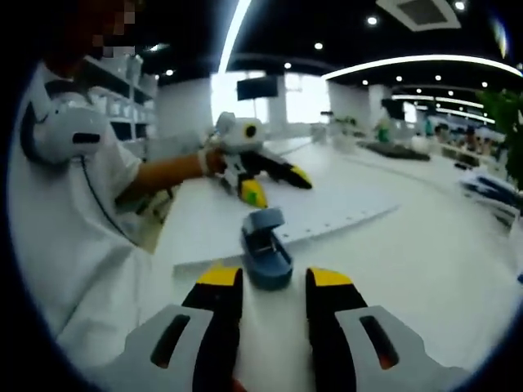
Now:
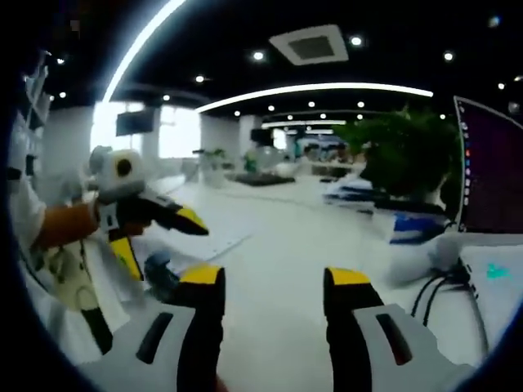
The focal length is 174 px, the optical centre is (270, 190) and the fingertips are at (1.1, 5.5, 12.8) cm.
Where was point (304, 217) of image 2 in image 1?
[434, 203]
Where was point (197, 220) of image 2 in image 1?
[306, 178]
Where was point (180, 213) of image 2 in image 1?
[293, 171]
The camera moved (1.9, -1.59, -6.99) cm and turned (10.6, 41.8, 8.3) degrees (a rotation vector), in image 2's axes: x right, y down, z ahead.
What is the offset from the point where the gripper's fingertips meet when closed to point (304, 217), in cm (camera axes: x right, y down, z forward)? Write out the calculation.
In image 1: (434, 203)
Lens distortion: too large to triangulate
Estimated depth ≈ 38.0 cm
Right of the camera = (x - centre x) × depth / focal length = (304 - 270) × 38.0 / 174 = 7.4 cm
Down from the camera = (y - centre y) × depth / focal length = (217 - 190) × 38.0 / 174 = 5.9 cm
Offset = (right, down, depth) - fingertips = (7.4, 5.9, 38.0) - (1.1, 5.5, 12.8) = (6.3, 0.4, 25.2) cm
Between the fingers? no
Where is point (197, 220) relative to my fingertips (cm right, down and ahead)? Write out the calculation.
In image 1: (306, 178)
Lens distortion: too large to triangulate
Estimated depth ≈ 19.0 cm
Right of the camera ≈ -8.6 cm
Down from the camera ≈ 3.6 cm
Offset = (right, down, depth) - fingertips = (-8.6, 3.6, 19.0) - (1.1, 5.5, 12.8) = (-9.7, -1.9, 6.2) cm
Between the fingers? no
